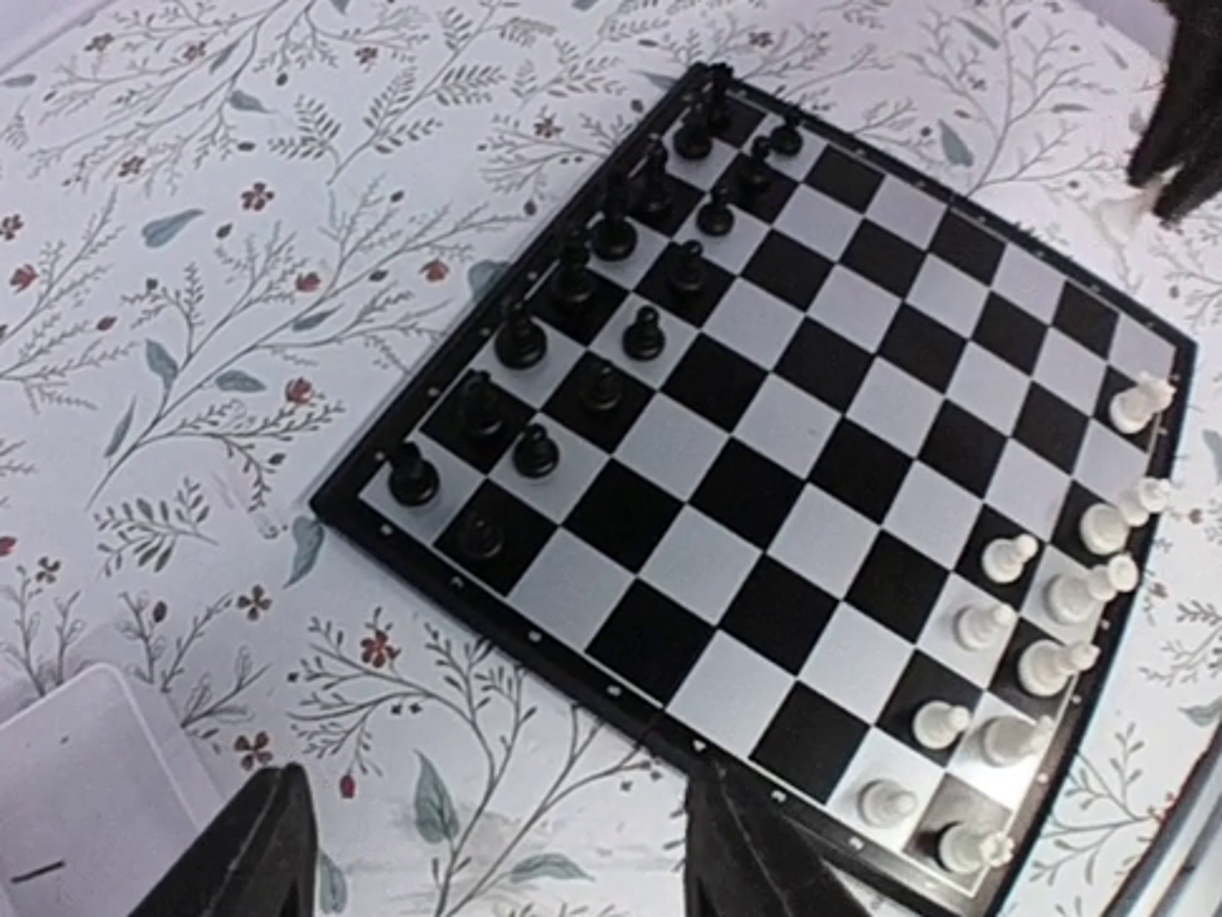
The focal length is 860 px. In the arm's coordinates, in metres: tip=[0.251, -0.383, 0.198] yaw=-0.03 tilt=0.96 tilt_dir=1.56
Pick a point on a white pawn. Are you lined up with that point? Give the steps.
White pawn: pixel (1049, 663)
Spot straight below the gripper: (521, 816)
Error right in the picture ≈ 0.182 m
Error up in the picture ≈ 0.031 m
Picture right, in the arm's axes = (cos(yaw), sin(yaw)) = (cos(-0.03), sin(-0.03)) = (1.000, -0.030)
Picture up, in the arm's axes = (-sin(yaw), cos(yaw)) = (0.030, 1.000)
Move = error right * picture right + error up * picture up = 0.182 * (1.000, -0.030) + 0.031 * (0.030, 1.000) = (0.183, 0.026) m
Goal = tip + move = (0.251, -0.383) + (0.183, 0.026) = (0.434, -0.357) m
Distance to move = sqrt(0.183^2 + 0.026^2) = 0.185 m
Lined up (within 0.02 m)? 0.185 >= 0.02, so no
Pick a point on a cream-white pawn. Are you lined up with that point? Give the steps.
Cream-white pawn: pixel (888, 802)
Spot straight below the gripper: (521, 816)
Error right in the picture ≈ 0.117 m
Error up in the picture ≈ -0.005 m
Picture right, in the arm's axes = (cos(yaw), sin(yaw)) = (cos(-0.03), sin(-0.03)) = (1.000, -0.030)
Picture up, in the arm's axes = (-sin(yaw), cos(yaw)) = (0.030, 1.000)
Move = error right * picture right + error up * picture up = 0.117 * (1.000, -0.030) + (-0.005) * (0.030, 1.000) = (0.117, -0.009) m
Goal = tip + move = (0.251, -0.383) + (0.117, -0.009) = (0.368, -0.392) m
Distance to move = sqrt(0.117^2 + (-0.009)^2) = 0.117 m
Lined up (within 0.02 m)? 0.117 >= 0.02, so no
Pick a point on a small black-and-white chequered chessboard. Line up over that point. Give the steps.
Small black-and-white chequered chessboard: pixel (742, 568)
Spot straight below the gripper: (521, 816)
Error right in the picture ≈ 0.076 m
Error up in the picture ≈ 0.079 m
Picture right, in the arm's axes = (cos(yaw), sin(yaw)) = (cos(-0.03), sin(-0.03)) = (1.000, -0.030)
Picture up, in the arm's axes = (-sin(yaw), cos(yaw)) = (0.030, 1.000)
Move = error right * picture right + error up * picture up = 0.076 * (1.000, -0.030) + 0.079 * (0.030, 1.000) = (0.078, 0.077) m
Goal = tip + move = (0.251, -0.383) + (0.078, 0.077) = (0.329, -0.306) m
Distance to move = sqrt(0.078^2 + 0.077^2) = 0.110 m
Already lined up (within 0.02 m)? 0.110 >= 0.02, so no
